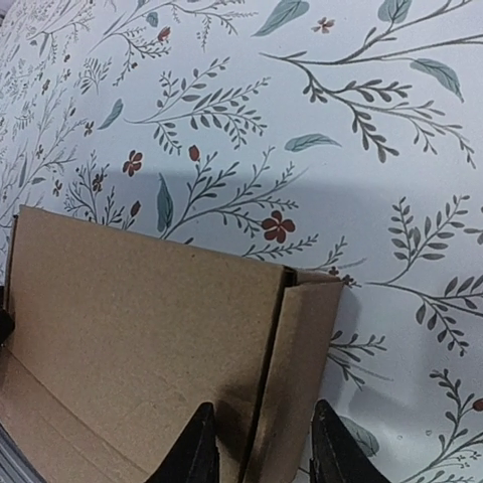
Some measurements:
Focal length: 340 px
Q1. Ignoring left-right and up-down, how far ahead of the fingers along the tool axis is the cardboard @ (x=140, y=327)? In centimetres, please. Just the number.
A1. 2.5

Q2. Tell me the horizontal and vertical moves to align the end effector with the cardboard. In centimetres, please. Just the number. Positive means right and up.
A2. -4.2, +1.3

